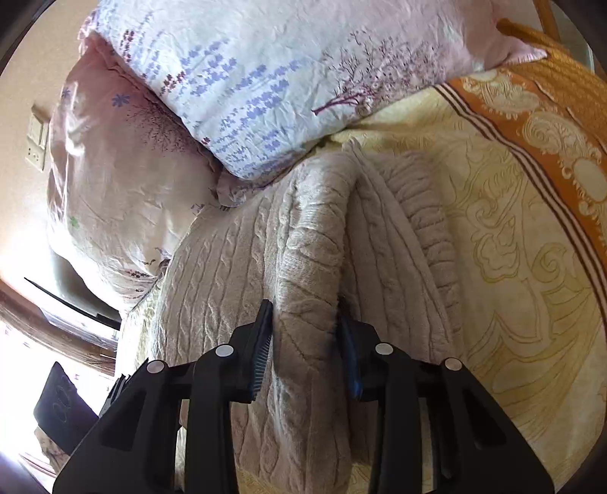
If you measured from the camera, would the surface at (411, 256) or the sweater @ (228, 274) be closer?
I'd say the surface at (411, 256).

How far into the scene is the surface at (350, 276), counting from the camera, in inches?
It's roughly 5.0 in from the lens.

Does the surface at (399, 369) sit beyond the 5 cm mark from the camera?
Yes.

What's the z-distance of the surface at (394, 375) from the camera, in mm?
Depth: 64 mm.

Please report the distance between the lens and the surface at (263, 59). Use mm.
The camera is 146 mm from the surface at (263, 59).

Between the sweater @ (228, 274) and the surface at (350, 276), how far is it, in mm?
approx 89 mm

